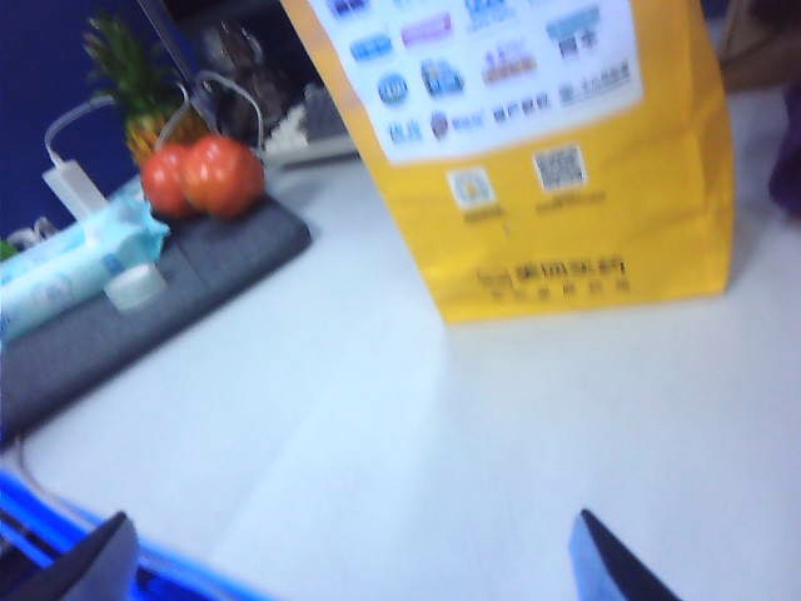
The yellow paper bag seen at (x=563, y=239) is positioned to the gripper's right.
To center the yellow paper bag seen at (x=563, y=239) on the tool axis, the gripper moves 8.1 centimetres to the right and 3.8 centimetres down.
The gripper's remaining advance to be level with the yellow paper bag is 19.0 centimetres.
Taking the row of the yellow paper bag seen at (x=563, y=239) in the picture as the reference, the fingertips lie below it.
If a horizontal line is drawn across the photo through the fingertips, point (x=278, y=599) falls below it.
